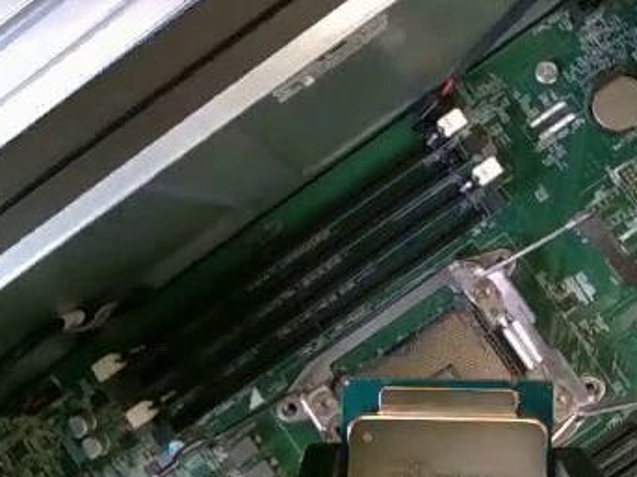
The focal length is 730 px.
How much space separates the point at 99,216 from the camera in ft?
0.408

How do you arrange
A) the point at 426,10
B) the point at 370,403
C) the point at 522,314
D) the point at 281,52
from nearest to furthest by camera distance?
the point at 281,52 → the point at 370,403 → the point at 426,10 → the point at 522,314

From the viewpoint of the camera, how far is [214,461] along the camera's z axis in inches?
10.91

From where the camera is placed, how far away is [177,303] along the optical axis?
0.280 metres

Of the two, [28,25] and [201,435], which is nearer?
[201,435]

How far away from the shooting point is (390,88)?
22.8cm

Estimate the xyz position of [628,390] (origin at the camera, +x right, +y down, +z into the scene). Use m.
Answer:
(0.113, 0.056, 0.255)

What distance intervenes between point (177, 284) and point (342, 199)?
0.230 feet

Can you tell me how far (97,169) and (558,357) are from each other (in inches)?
7.06

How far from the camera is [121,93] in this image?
4.78 inches

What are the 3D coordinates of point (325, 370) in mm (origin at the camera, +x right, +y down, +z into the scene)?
(3, 49, 269)

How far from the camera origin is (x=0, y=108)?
0.316 m

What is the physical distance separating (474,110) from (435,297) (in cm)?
7.0

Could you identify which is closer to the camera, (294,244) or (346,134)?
(346,134)

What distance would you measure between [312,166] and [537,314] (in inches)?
3.84

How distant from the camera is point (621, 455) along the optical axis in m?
0.252

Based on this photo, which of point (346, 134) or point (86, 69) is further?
point (86, 69)

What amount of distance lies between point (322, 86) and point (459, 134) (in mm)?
94

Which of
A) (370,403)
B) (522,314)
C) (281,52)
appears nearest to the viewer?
(281,52)

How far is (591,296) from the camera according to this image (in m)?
0.258

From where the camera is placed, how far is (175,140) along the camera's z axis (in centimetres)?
12.2

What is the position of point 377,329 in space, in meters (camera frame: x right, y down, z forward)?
(0.022, 0.033, 0.267)

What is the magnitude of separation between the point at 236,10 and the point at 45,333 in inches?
6.27
